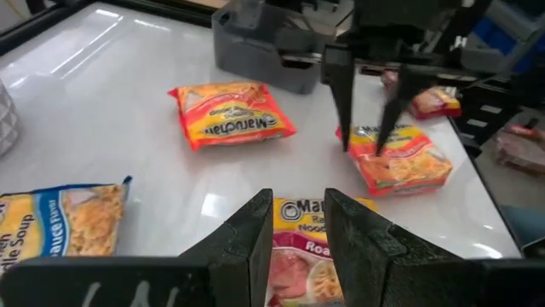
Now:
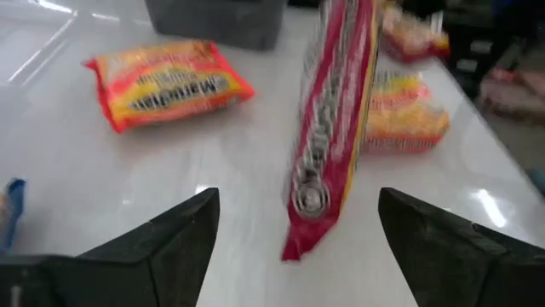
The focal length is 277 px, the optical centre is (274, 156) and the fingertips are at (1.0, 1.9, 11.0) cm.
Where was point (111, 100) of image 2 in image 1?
[189, 124]
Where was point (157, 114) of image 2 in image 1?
[222, 139]
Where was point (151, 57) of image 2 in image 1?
[219, 93]
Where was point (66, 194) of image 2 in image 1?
[153, 191]
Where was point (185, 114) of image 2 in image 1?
[242, 142]
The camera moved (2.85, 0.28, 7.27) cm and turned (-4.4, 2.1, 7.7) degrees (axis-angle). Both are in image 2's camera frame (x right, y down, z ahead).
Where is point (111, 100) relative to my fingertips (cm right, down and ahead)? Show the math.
Match in image 1: (189, 124)
Lens distortion: small
Corrected for the turn = (189, 124) rotated by (4.4, -2.1, -7.7) degrees = (172, 114)
Shift in x = 172 − 111 = 61 px
Pixels from centre = 172 − 274 = -102 px
Depth = (focal length × move right − pixels from centre × move ahead) / shift = (277 × 2.85 − (-102) × 7.27) / 61 = (789.45 − (-741.54)) / 61 = 1530.99 / 61 = 25.1 cm
Right of the camera ≈ -15.0 cm
Down from the camera ≈ -5.1 cm
Offset = (right, down, depth) − fingertips = (-15.0, -5.1, 25.1) − (1.0, 1.9, 11.0) = (-16.0, -7.0, 14.1) cm
Between the fingers? no
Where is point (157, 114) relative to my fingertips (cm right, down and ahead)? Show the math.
Match in image 1: (222, 139)
Lens distortion: small
Corrected for the turn = (222, 139) rotated by (4.4, -2.1, -7.7) degrees = (208, 125)
Shift in x = 208 − 157 = 51 px
Pixels from centre = 208 − 274 = -66 px
Depth = (focal length × move right − pixels from centre × move ahead) / shift = (277 × 2.85 − (-66) × 7.27) / 51 = (789.45 − (-479.82)) / 51 = 1269.27 / 51 = 24.9 cm
Right of the camera ≈ -10.7 cm
Down from the camera ≈ -3.8 cm
Offset = (right, down, depth) − fingertips = (-10.7, -3.8, 24.9) − (1.0, 1.9, 11.0) = (-11.7, -5.7, 13.9) cm
Between the fingers? no
